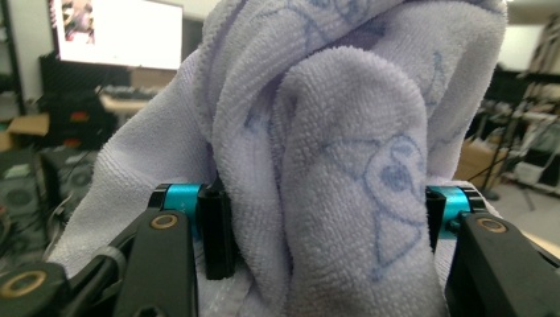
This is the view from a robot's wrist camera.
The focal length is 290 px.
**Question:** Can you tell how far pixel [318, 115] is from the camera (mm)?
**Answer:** 66

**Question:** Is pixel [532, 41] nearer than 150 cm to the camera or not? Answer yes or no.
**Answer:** No

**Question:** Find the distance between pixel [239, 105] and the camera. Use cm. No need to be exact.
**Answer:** 7

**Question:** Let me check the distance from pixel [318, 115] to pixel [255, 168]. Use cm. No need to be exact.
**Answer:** 2

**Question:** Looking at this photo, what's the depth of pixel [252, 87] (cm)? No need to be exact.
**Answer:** 7

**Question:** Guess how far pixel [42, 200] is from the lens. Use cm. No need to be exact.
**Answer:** 145

